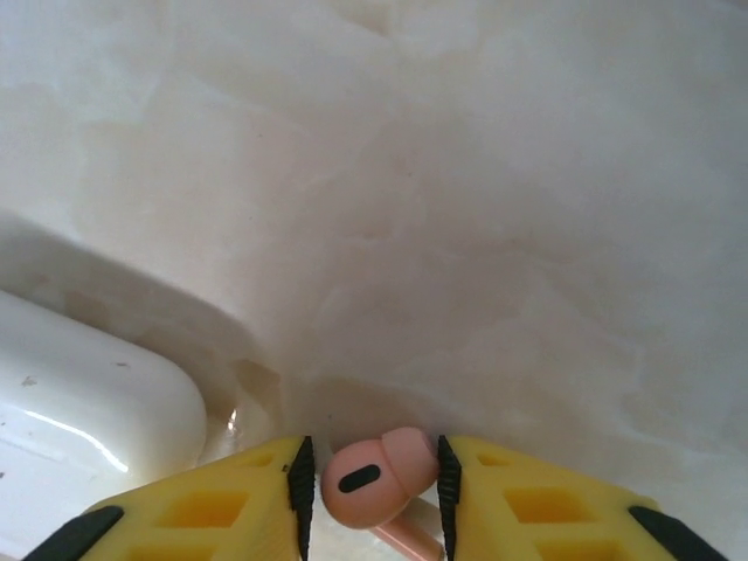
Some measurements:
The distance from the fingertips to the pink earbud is 7 mm.
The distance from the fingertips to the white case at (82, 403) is 54 mm.
